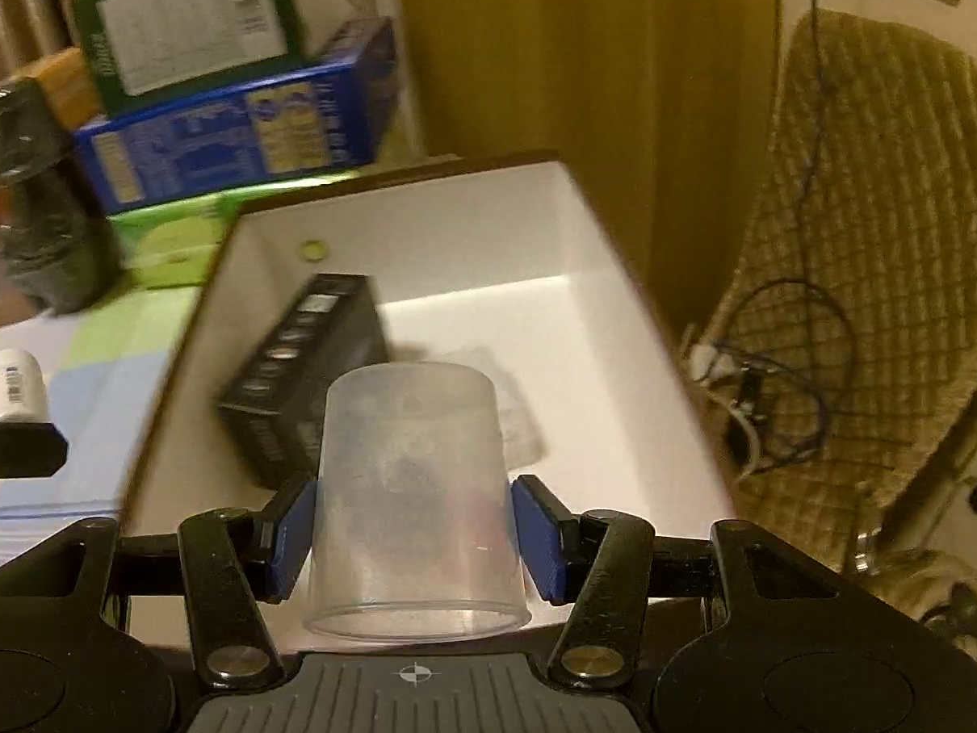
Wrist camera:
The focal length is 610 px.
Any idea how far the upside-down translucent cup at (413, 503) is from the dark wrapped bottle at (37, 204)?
Roughly 0.568m.
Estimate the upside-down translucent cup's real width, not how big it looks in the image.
Roughly 0.043m.
